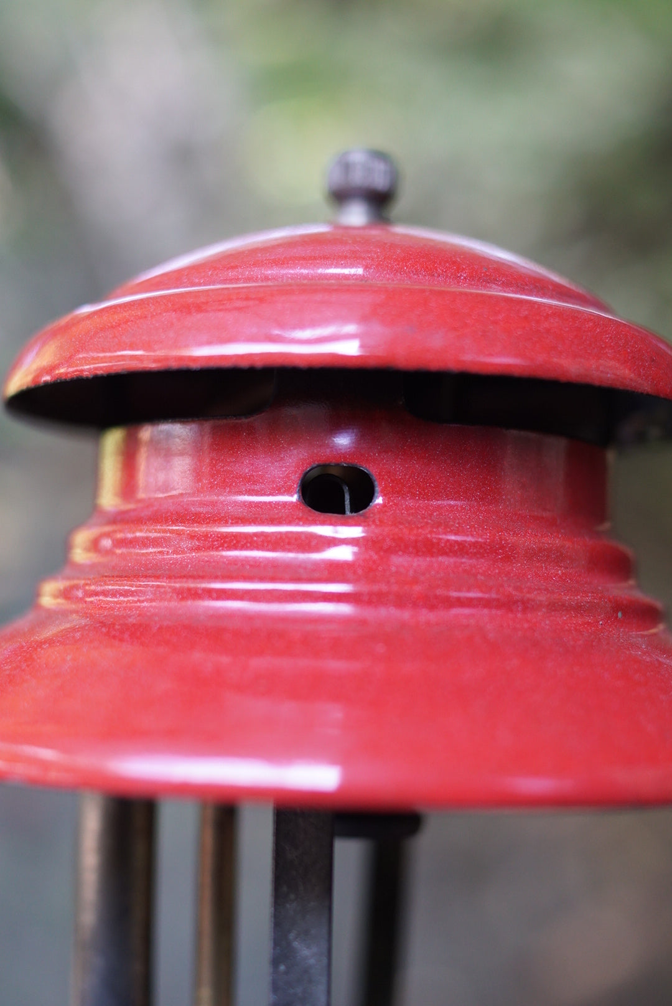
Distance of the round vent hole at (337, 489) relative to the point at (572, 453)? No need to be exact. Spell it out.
four centimetres
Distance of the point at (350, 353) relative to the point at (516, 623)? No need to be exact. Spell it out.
five centimetres
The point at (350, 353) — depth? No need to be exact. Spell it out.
twenty-one centimetres
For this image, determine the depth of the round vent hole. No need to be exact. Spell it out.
twenty-five centimetres
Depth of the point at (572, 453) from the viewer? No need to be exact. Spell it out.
twenty-five centimetres
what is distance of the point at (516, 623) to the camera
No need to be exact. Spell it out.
twenty-two centimetres
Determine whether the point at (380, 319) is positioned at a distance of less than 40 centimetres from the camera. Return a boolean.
true
